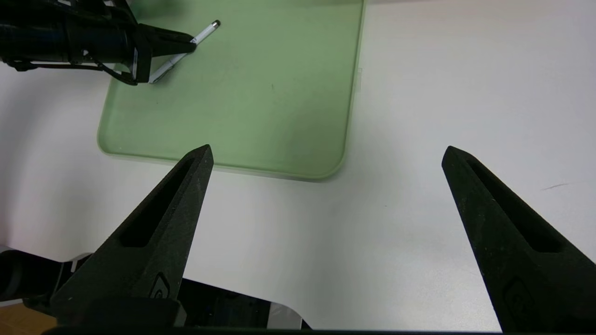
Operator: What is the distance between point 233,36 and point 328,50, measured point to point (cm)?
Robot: 14.4
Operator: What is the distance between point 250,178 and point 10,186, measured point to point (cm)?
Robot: 45.6
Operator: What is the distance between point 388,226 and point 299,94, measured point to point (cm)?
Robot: 19.0
